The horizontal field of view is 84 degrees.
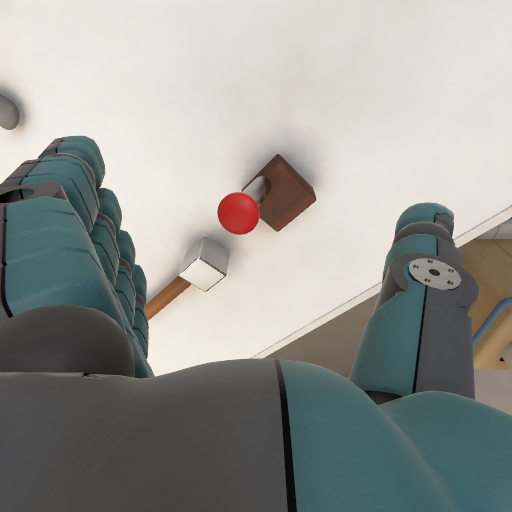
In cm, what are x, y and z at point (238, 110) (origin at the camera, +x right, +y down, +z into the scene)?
(-1.7, -14.2, 27.8)

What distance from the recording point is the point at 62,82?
0.264 m

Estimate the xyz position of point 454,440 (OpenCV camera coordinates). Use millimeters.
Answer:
(30, 28, 42)

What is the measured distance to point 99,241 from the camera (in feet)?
0.394

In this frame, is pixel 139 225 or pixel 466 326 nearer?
pixel 466 326

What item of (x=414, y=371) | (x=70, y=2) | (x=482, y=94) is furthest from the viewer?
(x=482, y=94)

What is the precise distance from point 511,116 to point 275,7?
0.249 m

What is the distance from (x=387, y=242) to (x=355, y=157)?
0.131 meters

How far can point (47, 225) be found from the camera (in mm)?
69

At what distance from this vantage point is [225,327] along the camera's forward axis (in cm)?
49.1

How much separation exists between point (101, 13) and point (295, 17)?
6.28 inches

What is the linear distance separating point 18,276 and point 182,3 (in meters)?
0.272

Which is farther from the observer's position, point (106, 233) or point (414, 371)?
point (106, 233)

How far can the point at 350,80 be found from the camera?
0.857 feet

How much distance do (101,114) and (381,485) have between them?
34.3cm

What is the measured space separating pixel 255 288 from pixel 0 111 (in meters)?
0.342

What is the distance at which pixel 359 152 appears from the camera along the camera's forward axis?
0.302m

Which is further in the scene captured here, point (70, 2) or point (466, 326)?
point (70, 2)

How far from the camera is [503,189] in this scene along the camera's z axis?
1.075 ft

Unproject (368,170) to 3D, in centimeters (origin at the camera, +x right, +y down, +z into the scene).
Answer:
(12.5, -9.5, 31.5)

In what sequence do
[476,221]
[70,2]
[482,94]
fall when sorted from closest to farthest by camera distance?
[70,2], [482,94], [476,221]

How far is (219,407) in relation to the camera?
2.9 centimetres

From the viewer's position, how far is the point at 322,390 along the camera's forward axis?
33 millimetres
